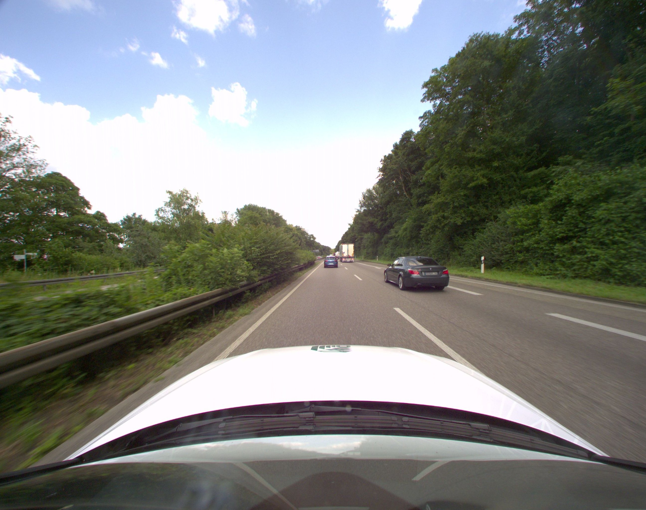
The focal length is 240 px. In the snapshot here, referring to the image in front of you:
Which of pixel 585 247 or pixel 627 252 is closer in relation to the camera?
pixel 627 252

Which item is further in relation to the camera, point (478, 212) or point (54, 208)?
point (54, 208)

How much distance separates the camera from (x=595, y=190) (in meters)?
10.1

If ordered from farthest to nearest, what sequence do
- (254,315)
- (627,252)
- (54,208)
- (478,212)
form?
(54,208) → (478,212) → (627,252) → (254,315)

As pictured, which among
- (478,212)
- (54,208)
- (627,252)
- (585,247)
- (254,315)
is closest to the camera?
(254,315)

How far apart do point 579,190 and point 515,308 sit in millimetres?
8597

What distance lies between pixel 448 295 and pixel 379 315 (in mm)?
4019

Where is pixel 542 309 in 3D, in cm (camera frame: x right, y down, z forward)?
(573, 148, 645)

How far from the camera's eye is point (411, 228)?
3042 cm

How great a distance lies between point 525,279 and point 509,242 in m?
4.82

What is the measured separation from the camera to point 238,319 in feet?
19.4

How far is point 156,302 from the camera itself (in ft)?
14.5

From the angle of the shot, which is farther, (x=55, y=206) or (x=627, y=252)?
(x=55, y=206)

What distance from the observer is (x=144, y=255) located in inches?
1066

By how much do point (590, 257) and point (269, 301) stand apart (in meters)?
13.3

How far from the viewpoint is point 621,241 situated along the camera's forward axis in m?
9.13

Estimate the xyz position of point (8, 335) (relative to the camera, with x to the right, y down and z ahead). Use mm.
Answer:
(-3306, 842, 2505)

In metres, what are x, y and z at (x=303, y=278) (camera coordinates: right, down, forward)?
(-1.69, 1.67, 16.81)

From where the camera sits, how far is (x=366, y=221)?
56.0 metres

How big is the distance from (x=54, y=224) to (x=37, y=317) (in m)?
39.7

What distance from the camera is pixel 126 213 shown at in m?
51.5

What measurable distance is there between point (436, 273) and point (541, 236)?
855cm

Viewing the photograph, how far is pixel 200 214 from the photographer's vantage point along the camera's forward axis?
3677cm
